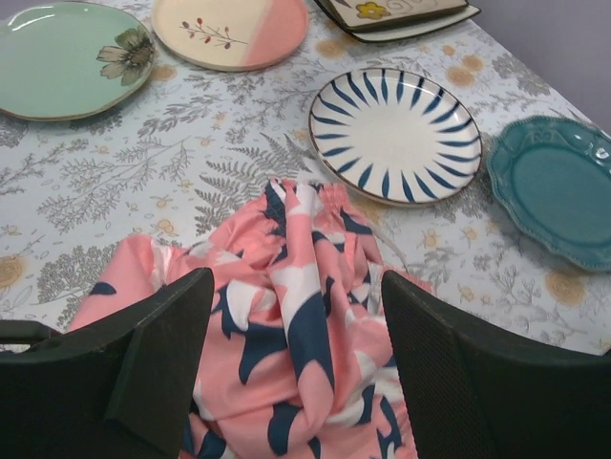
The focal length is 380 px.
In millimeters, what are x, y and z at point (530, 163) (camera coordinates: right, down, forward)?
(275, -81, 438)

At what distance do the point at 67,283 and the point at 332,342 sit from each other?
24.4 centimetres

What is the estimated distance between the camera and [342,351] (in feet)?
0.79

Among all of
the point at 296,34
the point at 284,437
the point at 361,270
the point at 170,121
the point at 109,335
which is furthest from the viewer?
the point at 296,34

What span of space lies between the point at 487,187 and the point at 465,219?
0.06 meters

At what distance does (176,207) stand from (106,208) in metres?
0.07

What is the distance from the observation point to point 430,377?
0.09 m

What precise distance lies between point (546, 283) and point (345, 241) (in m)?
0.22

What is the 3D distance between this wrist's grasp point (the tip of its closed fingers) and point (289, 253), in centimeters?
11.2

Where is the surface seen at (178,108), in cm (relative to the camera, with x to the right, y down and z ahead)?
(-14.0, -14.5, 43.5)

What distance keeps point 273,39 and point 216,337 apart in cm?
41.5

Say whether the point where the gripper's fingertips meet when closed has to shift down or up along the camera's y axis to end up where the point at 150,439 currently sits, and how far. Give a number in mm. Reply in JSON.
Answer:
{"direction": "down", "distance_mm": 31}

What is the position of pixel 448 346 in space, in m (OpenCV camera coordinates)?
(0.033, 0.025, 0.081)

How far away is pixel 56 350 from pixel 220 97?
16.77 inches

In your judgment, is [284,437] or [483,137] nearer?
[284,437]

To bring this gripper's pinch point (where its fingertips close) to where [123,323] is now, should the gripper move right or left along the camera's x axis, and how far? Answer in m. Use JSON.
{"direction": "left", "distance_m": 0.040}

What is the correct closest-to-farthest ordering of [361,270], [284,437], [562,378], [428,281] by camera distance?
[562,378] → [284,437] → [361,270] → [428,281]

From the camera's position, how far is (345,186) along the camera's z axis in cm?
36.6

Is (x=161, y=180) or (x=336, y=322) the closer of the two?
(x=336, y=322)

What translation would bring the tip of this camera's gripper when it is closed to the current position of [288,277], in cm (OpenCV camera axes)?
(-0.5, 1.1, 9.5)

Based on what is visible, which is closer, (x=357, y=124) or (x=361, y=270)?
(x=361, y=270)

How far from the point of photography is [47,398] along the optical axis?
5.3 cm

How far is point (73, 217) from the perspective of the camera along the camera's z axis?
1.180ft

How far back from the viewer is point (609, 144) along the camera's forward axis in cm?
44.8

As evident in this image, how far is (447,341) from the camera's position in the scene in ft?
0.27

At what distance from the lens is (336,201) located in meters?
0.36

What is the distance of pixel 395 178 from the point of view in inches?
16.09
